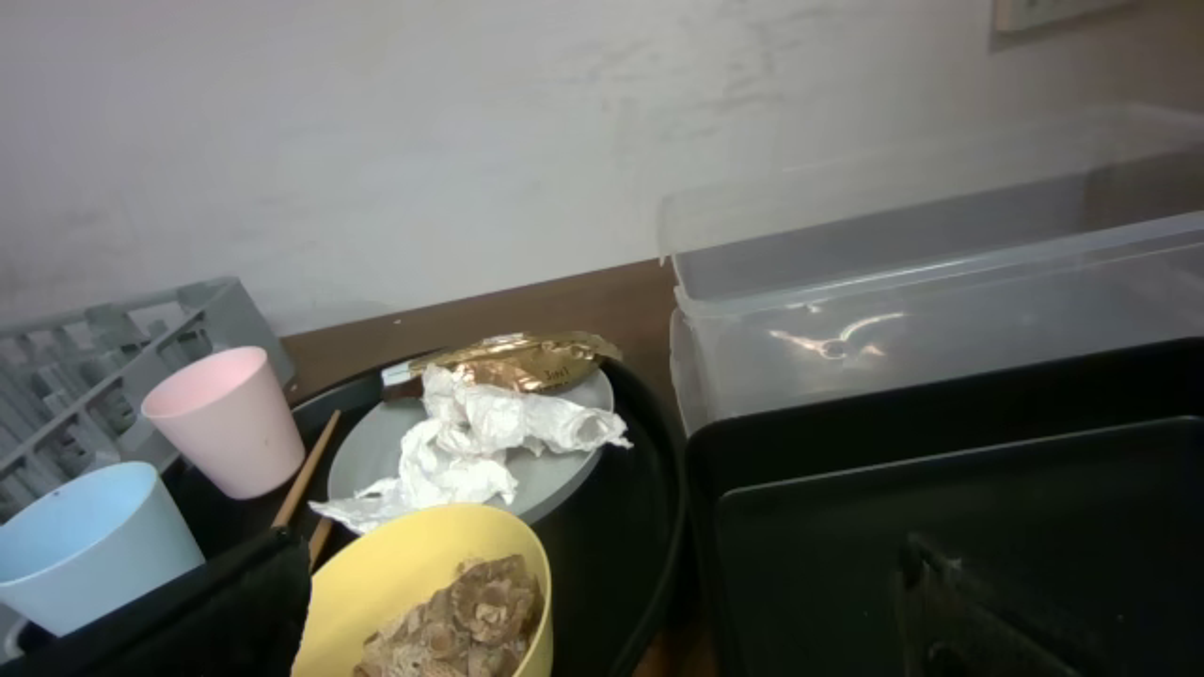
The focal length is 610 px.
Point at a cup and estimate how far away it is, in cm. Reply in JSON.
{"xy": [215, 407], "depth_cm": 37.2}
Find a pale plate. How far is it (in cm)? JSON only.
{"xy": [550, 476], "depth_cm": 36.2}
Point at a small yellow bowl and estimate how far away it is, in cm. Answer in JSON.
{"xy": [382, 576], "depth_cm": 28.8}
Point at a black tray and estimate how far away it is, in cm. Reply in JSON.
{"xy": [804, 523], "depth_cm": 29.8}
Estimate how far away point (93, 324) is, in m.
0.57
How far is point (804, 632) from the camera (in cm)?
25.1
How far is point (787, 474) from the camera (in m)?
0.32
